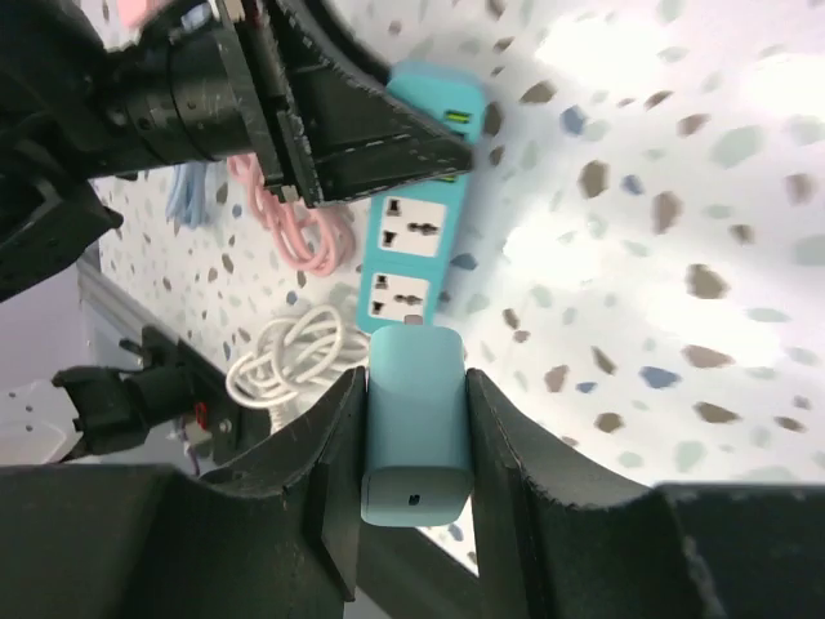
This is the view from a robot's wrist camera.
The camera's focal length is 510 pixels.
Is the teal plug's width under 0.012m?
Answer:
no
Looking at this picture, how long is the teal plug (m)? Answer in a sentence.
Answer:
Lengthwise, the teal plug comes in at around 0.05m.
